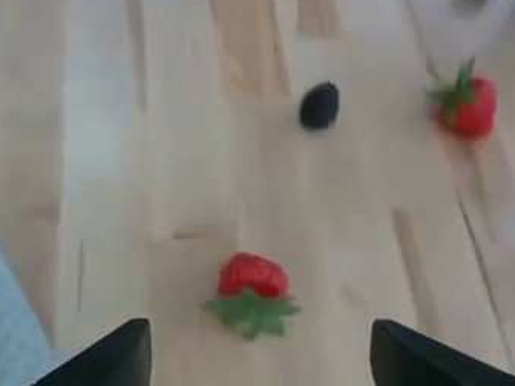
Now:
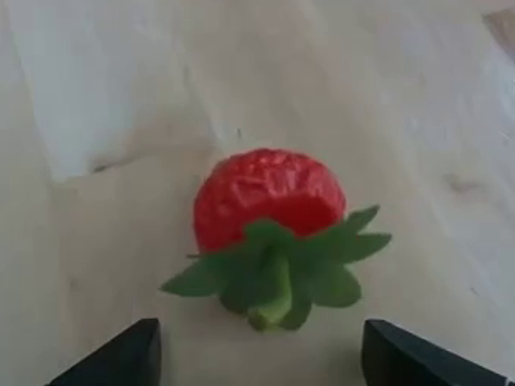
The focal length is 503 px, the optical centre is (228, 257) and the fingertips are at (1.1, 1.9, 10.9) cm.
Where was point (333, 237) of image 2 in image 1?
[276, 302]
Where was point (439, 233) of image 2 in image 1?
[333, 314]
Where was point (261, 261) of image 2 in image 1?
[244, 305]
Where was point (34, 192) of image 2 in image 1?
[141, 241]
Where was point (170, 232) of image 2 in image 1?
[206, 279]
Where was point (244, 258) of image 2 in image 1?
[237, 301]
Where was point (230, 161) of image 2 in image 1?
[242, 256]
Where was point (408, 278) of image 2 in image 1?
[309, 330]
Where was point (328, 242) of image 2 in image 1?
[274, 304]
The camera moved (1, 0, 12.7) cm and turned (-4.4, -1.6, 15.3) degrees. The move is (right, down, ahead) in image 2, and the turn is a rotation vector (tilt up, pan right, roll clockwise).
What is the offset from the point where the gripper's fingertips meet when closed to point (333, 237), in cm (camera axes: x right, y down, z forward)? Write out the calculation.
Same point in image 1: (276, 302)
Lens distortion: small
With the camera's turn undone = (276, 302) rotated by (4.4, 1.6, -15.3) degrees = (295, 248)
Shift in x = 295 - 333 = -38 px
Pixels from centre = 295 - 228 = 67 px
Depth = (focal length · move right - pixels from centre · move ahead) / shift = (503 · 1 - 67 · 12.7) / (-38) = (503 - 850.9) / (-38) = -347.9 / (-38) = 9.2 cm
Right of the camera = (x - centre x) · depth / focal length = (333 - 228) · 9.2 / 503 = 1.9 cm
Down from the camera = (y - centre y) · depth / focal length = (237 - 257) · 9.2 / 503 = -0.4 cm
Offset = (right, down, depth) - fingertips = (1.9, -0.4, 9.2) - (1.1, 1.9, 10.9) = (0.8, -2.3, -1.7) cm
Would the fingertips close on that exact spot? no
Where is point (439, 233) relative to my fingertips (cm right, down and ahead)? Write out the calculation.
Same point in image 1: (333, 314)
Lens distortion: small
With the camera's turn undone = (333, 314) rotated by (4.4, 1.6, -15.3) degrees = (353, 244)
Shift in x = 353 - 439 = -86 px
Pixels from centre = 353 - 228 = 125 px
Depth = (focal length · move right - pixels from centre · move ahead) / shift = (503 · 1 - 125 · 12.7) / (-86) = (503 - 1587.5) / (-86) = -1084.5 / (-86) = 12.6 cm
Right of the camera = (x - centre x) · depth / focal length = (439 - 228) · 12.6 / 503 = 5.3 cm
Down from the camera = (y - centre y) · depth / focal length = (233 - 257) · 12.6 / 503 = -0.6 cm
Offset = (right, down, depth) - fingertips = (5.3, -0.6, 12.6) - (1.1, 1.9, 10.9) = (4.2, -2.5, 1.7) cm
Would the fingertips close on that exact spot? no
